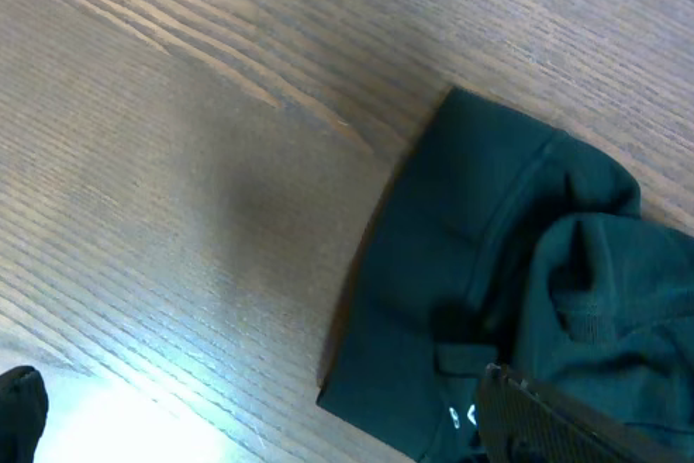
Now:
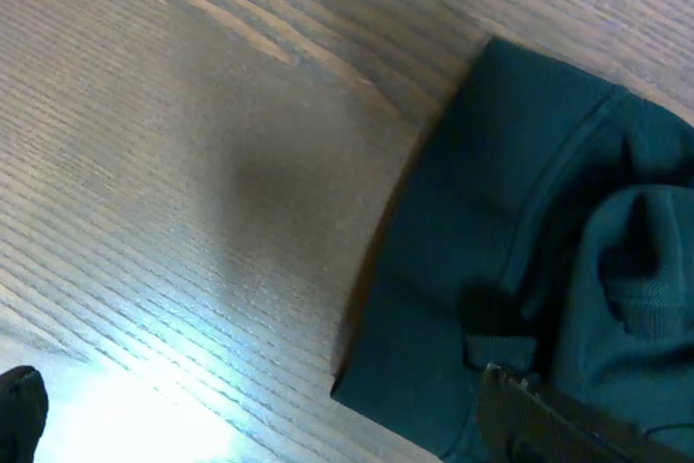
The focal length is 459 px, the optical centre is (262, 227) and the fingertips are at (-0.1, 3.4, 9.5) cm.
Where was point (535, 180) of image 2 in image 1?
[494, 209]
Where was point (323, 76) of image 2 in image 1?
[307, 119]
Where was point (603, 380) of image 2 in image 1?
[557, 382]
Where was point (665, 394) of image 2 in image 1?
[609, 395]
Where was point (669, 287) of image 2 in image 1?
[603, 299]
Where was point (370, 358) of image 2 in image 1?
[352, 369]
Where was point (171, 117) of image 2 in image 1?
[172, 153]
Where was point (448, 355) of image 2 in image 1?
[421, 364]
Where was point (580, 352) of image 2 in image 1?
[534, 358]
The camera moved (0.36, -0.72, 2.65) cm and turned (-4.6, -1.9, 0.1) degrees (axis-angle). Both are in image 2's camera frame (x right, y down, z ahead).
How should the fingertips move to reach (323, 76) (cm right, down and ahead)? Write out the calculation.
Match in image 1: (307, 119)
Lens distortion: small
Corrected for the turn = (307, 119) rotated by (4.6, 1.9, -0.1) degrees = (323, 79)
Shift in y = 79 − 76 = 3 px, too small to triangulate
Depth by eye ≈ 23.8 cm
Right of the camera = (x − centre x) × depth ÷ focal length = (323 − 262) × 23.8 ÷ 459 = 3.2 cm
Down from the camera = (y − centre y) × depth ÷ focal length = (76 − 227) × 23.8 ÷ 459 = -7.8 cm
From the fingertips = (right, down, depth) − fingertips = (3.2, -7.8, 23.8) − (-0.1, 3.4, 9.5) = (3.3, -11.2, 14.3) cm
Is that point where the fingertips would close? no
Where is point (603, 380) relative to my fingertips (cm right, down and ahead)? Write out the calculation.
Match in image 1: (557, 382)
Lens distortion: small
Corrected for the turn = (557, 382) rotated by (4.6, 1.9, -0.1) degrees = (572, 344)
Shift in y = 344 − 380 = -36 px
Pixels from centre = 344 − 227 = 117 px
Depth = (focal length × move down − pixels from centre × move ahead) ÷ shift = (459 × (-0.72) − 117 × 2.65) ÷ (-36) = (-330.48 − 310.05) ÷ (-36) = -640.53 ÷ (-36) = 17.8 cm
Right of the camera ≈ 13.4 cm
Down from the camera ≈ 6.0 cm
From the fingertips = (right, down, depth) − fingertips = (13.4, 6.0, 17.8) − (-0.1, 3.4, 9.5) = (13.5, 2.6, 8.3) cm
Is that point where the fingertips would close? no
